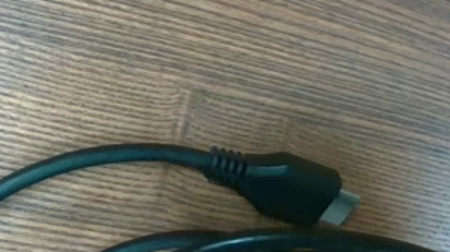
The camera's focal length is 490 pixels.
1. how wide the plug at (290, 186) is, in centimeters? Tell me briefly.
Somewhere near 2.1 cm.
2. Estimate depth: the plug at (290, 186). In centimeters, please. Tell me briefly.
15.4 cm.
